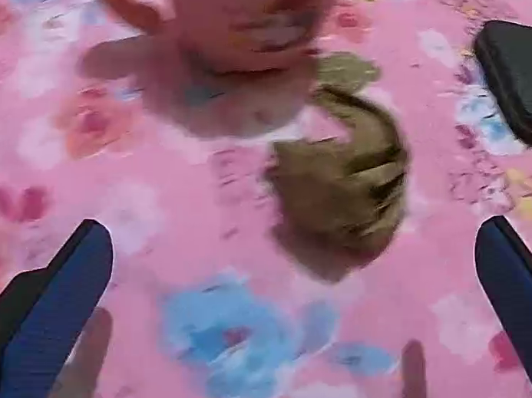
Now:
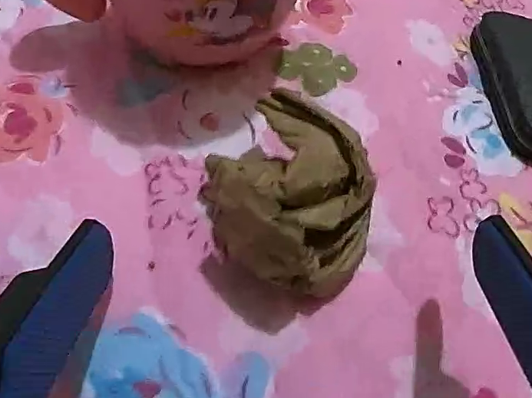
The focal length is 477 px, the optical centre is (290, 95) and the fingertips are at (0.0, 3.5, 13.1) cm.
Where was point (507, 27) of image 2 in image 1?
[503, 33]
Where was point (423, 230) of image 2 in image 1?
[446, 198]
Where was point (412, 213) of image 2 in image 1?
[436, 185]
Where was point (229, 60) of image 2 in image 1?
[275, 66]
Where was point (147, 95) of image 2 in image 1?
[208, 96]
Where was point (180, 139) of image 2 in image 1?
[240, 132]
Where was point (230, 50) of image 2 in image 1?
[281, 56]
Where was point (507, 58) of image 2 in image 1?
[505, 59]
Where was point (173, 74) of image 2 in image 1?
[225, 80]
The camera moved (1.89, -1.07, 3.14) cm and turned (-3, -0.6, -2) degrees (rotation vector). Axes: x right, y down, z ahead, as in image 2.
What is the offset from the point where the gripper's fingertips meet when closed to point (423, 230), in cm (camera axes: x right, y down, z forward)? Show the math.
In image 1: (446, 198)
Lens distortion: large, but it has little effect on this depth
Without the rotation = (446, 198) rotated by (3, 0.6, 2) degrees = (447, 178)
Shift in y = 178 - 230 = -52 px
Pixels from centre = 178 - 95 = 83 px
Depth = (focal length · move down - pixels from centre · move ahead) / shift = (477 · (-1.07) - 83 · 3.14) / (-52) = (-510.39 - 260.62) / (-52) = -771.01 / (-52) = 14.8 cm
Right of the camera ≈ 4.4 cm
Down from the camera ≈ 4.4 cm
Offset = (right, down, depth) - fingertips = (4.4, 4.4, 14.8) - (0.0, 3.5, 13.1) = (4.4, 0.9, 1.7) cm
Would the fingertips close on that exact spot? maybe
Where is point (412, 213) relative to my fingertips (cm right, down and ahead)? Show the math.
In image 1: (436, 185)
Lens distortion: small
Without the rotation = (436, 185) rotated by (3, 0.6, 2) degrees = (437, 165)
Shift in y = 165 - 213 = -48 px
Pixels from centre = 165 - 95 = 70 px
Depth = (focal length · move down - pixels from centre · move ahead) / shift = (477 · (-1.07) - 70 · 3.14) / (-48) = (-510.39 - 219.8) / (-48) = -730.19 / (-48) = 15.2 cm
Right of the camera ≈ 4.1 cm
Down from the camera ≈ 3.9 cm
Offset = (right, down, depth) - fingertips = (4.1, 3.9, 15.2) - (0.0, 3.5, 13.1) = (4.1, 0.4, 2.1) cm
Would the fingertips close on that exact spot? no
